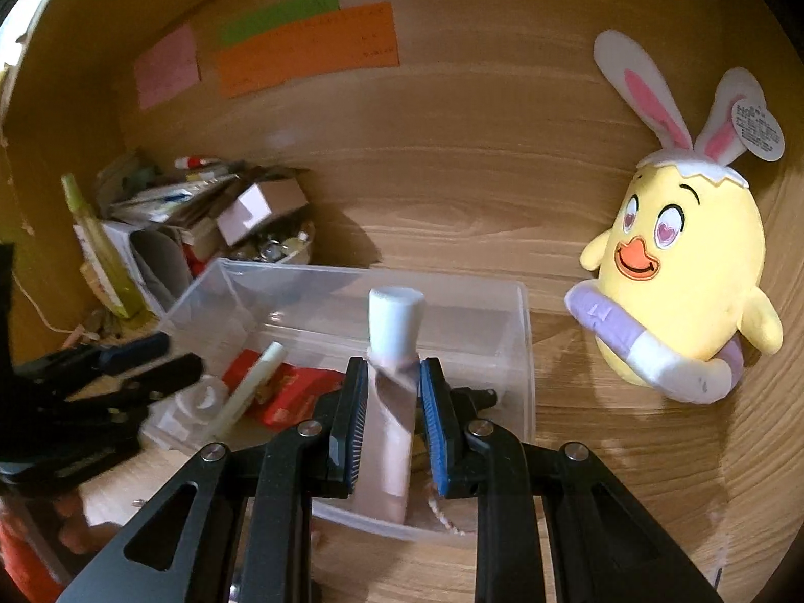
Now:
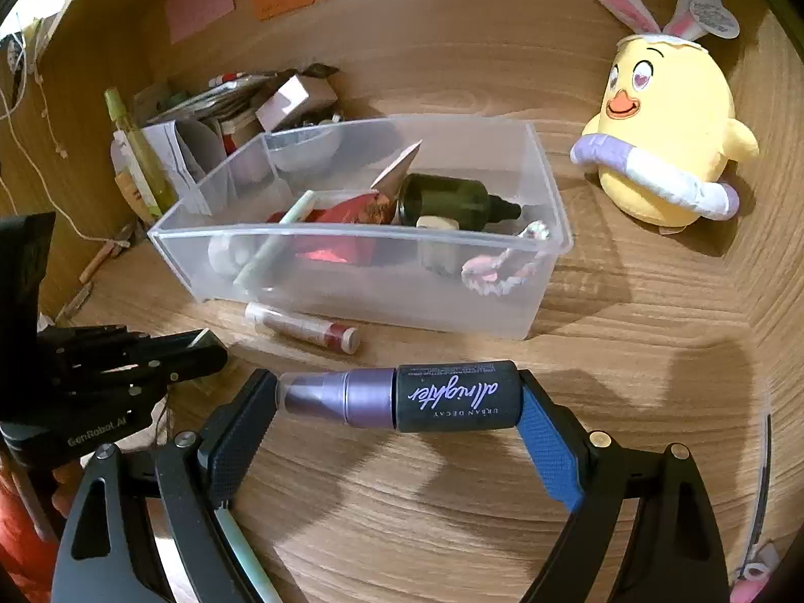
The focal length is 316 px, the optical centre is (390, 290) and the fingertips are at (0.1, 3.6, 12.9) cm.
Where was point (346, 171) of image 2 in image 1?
[313, 300]
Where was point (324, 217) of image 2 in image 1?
[289, 383]
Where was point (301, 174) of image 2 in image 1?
[265, 298]
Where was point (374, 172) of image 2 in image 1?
[341, 304]
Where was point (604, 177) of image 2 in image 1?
[600, 342]
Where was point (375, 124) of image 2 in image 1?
[339, 272]
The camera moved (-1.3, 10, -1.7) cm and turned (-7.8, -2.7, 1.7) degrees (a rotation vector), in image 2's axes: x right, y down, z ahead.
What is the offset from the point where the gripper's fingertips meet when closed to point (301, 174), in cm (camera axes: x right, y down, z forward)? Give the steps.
In image 1: (265, 298)
Lens distortion: too large to triangulate
Depth: about 30.3 cm
Right of the camera: about -9.2 cm
Down from the camera: about -12.0 cm
From the fingertips = (right, down, depth) - fingertips = (-9.2, -12.0, 30.3) - (0.1, 3.6, 12.9) = (-9.3, -15.6, 17.4) cm
Is that point where the fingertips would close? no
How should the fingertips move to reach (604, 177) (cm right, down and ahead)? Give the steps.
In image 1: (600, 342)
Lens distortion: too large to triangulate
Depth: about 20.9 cm
Right of the camera: about 18.1 cm
Down from the camera: about -9.5 cm
From the fingertips = (right, down, depth) - fingertips = (18.1, -9.5, 20.9) - (0.1, 3.6, 12.9) = (18.0, -13.1, 8.0) cm
Is that point where the fingertips would close? no
